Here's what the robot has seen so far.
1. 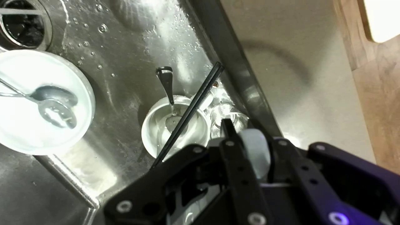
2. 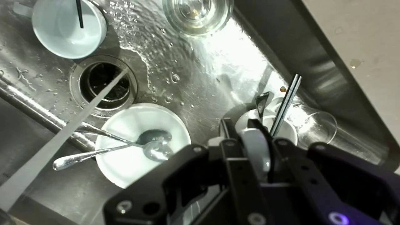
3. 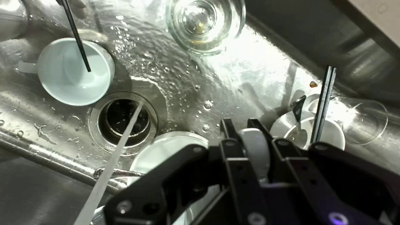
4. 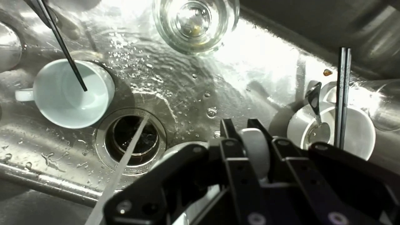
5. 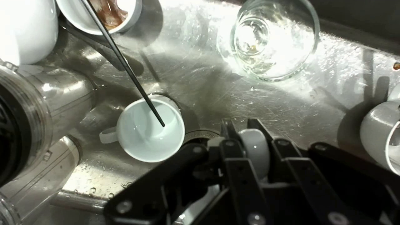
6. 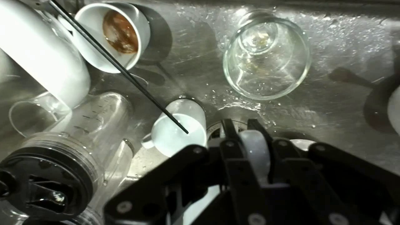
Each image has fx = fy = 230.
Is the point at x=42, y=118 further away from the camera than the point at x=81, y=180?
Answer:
yes
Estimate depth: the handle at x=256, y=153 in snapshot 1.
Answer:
The camera sees the handle at x=256, y=153 in snapshot 1 at a depth of 5.1 inches.
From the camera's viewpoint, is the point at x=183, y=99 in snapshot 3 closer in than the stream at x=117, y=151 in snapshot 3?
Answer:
no
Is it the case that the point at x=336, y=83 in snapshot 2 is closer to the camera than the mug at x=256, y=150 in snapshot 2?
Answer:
no
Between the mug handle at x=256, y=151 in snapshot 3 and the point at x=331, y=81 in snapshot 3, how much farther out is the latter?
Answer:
The additional distance from the camera to the point at x=331, y=81 in snapshot 3, beyond the mug handle at x=256, y=151 in snapshot 3, is 7.6 inches.
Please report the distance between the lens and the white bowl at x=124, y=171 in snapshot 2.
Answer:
Looking through the camera, the white bowl at x=124, y=171 in snapshot 2 is about 16.5 inches away.
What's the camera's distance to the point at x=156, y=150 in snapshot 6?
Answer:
The distance between the camera and the point at x=156, y=150 in snapshot 6 comes out to 18.3 inches.
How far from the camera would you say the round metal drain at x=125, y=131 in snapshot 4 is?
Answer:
The camera is separated from the round metal drain at x=125, y=131 in snapshot 4 by 15.2 inches.
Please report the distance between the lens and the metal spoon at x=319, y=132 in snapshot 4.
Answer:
The metal spoon at x=319, y=132 in snapshot 4 appears at a camera distance of 14.2 inches.
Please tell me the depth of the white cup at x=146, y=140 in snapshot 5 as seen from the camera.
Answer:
Along the camera's viewing axis, the white cup at x=146, y=140 in snapshot 5 is 13.6 inches out.
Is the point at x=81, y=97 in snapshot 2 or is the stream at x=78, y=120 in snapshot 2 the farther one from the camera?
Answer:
Of the point at x=81, y=97 in snapshot 2 and the stream at x=78, y=120 in snapshot 2, the one farther from the camera is the point at x=81, y=97 in snapshot 2.
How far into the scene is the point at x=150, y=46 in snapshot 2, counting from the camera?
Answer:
As far as I can tell, the point at x=150, y=46 in snapshot 2 is 15.9 inches from the camera.
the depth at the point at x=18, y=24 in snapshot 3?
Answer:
Seen from the camera, the point at x=18, y=24 in snapshot 3 lies at a depth of 11.8 inches.
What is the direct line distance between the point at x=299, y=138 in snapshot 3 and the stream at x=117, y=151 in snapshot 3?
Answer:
The distance from the point at x=299, y=138 in snapshot 3 to the stream at x=117, y=151 in snapshot 3 is 11.9 inches.
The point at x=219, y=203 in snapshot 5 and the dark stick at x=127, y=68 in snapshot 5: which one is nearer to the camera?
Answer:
Of the point at x=219, y=203 in snapshot 5 and the dark stick at x=127, y=68 in snapshot 5, the shallower in depth is the point at x=219, y=203 in snapshot 5.
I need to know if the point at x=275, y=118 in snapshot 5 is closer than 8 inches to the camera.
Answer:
no
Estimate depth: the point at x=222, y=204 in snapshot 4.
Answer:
From where the picture was taken, the point at x=222, y=204 in snapshot 4 is about 3.4 inches away.
